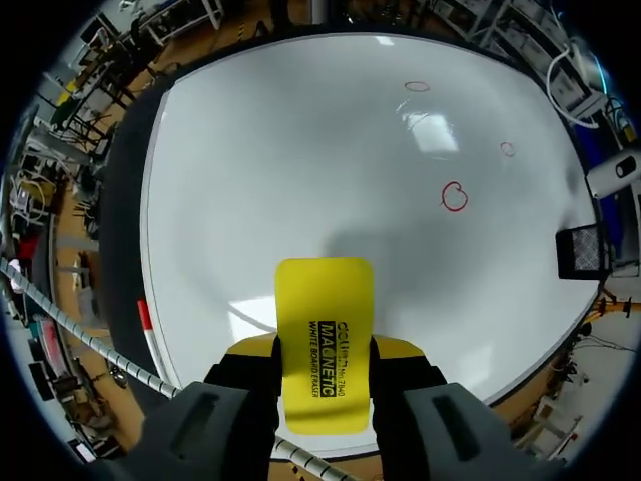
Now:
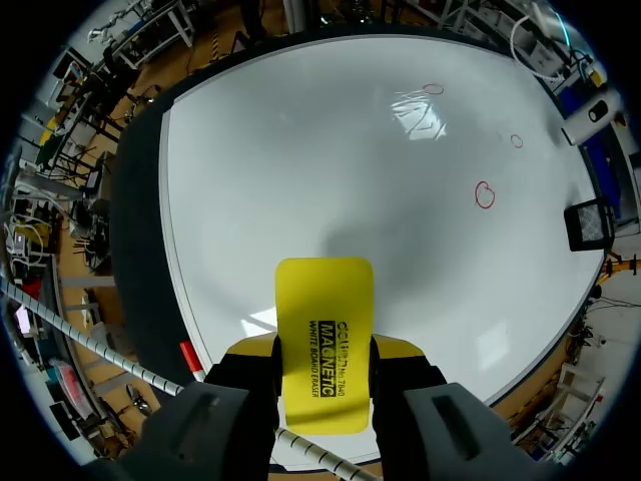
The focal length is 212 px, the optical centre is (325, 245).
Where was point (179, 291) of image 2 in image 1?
[145, 260]
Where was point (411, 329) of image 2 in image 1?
hidden
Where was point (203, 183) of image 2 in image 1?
[178, 166]
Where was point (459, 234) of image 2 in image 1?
[415, 237]
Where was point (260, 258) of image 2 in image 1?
[210, 237]
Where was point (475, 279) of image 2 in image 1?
[430, 288]
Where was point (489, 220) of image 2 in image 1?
[457, 226]
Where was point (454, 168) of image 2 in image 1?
[420, 166]
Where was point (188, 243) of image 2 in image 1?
[158, 218]
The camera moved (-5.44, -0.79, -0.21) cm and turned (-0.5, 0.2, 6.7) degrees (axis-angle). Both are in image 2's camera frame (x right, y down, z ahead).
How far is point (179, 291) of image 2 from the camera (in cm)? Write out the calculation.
Match in image 1: (145, 260)
Lens distortion: too large to triangulate
Estimated depth ≈ 18.8 cm
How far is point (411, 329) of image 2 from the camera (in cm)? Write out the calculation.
Match in image 1: hidden, so can't triangulate
Estimated depth ≈ 17.5 cm
